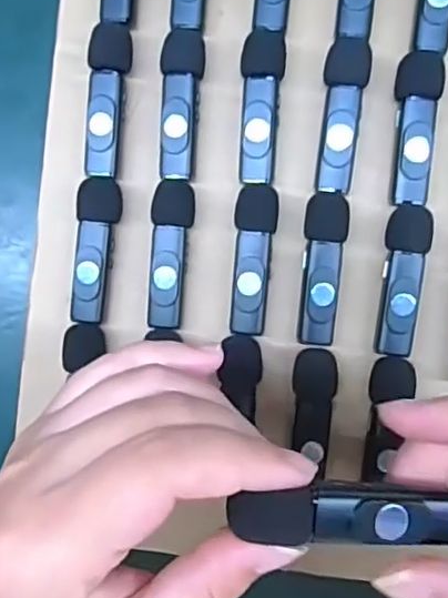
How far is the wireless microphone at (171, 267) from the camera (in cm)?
29.3
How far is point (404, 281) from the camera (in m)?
0.279
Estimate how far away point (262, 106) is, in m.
0.281
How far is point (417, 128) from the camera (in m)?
0.276
